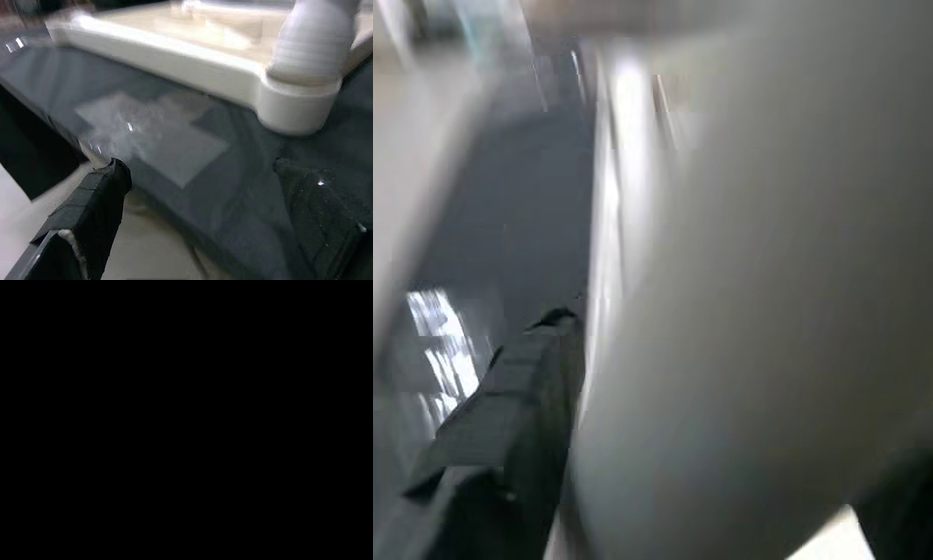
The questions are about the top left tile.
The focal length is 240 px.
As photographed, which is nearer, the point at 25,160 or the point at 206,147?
the point at 206,147

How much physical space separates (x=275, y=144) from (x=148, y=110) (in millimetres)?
124

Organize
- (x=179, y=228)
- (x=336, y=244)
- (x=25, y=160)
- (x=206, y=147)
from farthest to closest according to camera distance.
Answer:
(x=25, y=160)
(x=206, y=147)
(x=179, y=228)
(x=336, y=244)

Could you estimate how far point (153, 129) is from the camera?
8.15 inches

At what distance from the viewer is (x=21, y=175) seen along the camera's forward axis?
0.82 meters

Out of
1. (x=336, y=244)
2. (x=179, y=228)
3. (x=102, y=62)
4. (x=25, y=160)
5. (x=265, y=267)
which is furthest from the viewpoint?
(x=25, y=160)

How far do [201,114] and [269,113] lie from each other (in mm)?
62

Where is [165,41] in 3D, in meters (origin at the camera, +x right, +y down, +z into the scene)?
(-0.033, -0.125, 0.305)

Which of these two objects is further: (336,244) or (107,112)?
(107,112)

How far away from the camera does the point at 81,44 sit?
442 millimetres

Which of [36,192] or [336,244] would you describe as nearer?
[336,244]

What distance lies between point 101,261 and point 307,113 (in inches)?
6.09

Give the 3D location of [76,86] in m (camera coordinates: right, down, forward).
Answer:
(-0.146, -0.068, 0.300)

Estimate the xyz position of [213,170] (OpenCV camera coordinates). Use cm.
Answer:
(1.5, 2.1, 15.9)

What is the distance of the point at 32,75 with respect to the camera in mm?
344

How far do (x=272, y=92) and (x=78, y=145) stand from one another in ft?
0.55

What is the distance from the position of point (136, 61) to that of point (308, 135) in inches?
9.84

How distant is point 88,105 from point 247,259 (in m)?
0.21

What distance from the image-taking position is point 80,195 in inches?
2.88

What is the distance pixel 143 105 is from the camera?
0.805ft

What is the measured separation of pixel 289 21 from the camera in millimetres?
157

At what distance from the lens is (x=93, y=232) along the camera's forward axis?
0.07 m

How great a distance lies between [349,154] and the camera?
6.45 inches
